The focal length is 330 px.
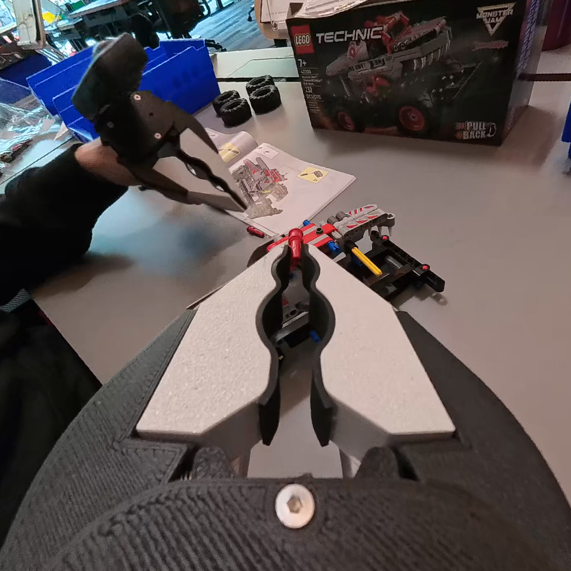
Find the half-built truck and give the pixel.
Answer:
(370, 252)

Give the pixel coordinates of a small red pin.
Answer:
(294, 244)

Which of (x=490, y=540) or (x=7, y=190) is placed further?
(x=7, y=190)

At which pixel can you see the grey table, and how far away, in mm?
[497,267], 261 mm

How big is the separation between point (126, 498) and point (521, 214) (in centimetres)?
34.5

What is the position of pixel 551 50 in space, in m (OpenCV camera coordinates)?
(0.368, -0.324, 0.433)

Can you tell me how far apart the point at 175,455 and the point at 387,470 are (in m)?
0.04

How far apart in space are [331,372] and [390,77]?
1.315 feet

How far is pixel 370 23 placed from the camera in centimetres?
33.8

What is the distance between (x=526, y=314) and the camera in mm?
232

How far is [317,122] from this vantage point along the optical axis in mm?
486

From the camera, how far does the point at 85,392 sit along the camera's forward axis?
0.34 m

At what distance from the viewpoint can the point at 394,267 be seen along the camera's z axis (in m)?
0.28

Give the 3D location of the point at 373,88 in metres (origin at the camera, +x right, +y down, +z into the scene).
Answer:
(0.107, -0.239, 0.387)

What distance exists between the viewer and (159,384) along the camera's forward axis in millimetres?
74

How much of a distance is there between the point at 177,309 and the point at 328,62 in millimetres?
349

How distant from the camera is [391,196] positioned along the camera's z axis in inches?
13.86

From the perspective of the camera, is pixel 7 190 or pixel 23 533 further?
pixel 7 190

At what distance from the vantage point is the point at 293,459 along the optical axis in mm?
222
